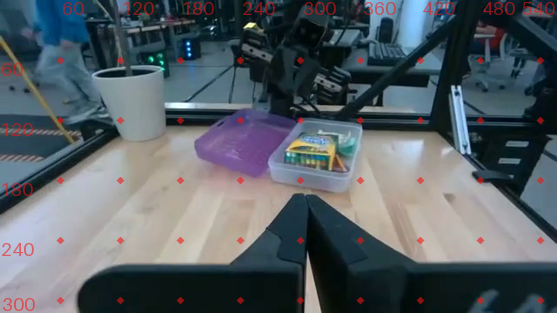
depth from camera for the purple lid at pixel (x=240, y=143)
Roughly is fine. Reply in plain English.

546 mm, roughly.

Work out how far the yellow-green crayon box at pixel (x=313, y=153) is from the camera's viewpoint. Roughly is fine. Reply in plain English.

Somewhere near 439 mm.

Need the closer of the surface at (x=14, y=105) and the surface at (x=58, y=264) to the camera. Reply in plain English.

the surface at (x=58, y=264)

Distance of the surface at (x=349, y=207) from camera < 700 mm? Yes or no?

Yes.

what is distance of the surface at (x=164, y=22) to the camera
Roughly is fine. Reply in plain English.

The depth is 4476 mm.

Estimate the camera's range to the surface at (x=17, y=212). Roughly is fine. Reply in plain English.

Its depth is about 397 mm.

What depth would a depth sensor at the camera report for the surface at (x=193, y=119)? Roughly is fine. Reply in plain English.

It's about 684 mm away.

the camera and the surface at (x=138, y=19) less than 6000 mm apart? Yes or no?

Yes.

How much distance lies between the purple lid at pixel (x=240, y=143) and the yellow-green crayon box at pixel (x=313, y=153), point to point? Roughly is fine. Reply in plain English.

It's about 170 mm.

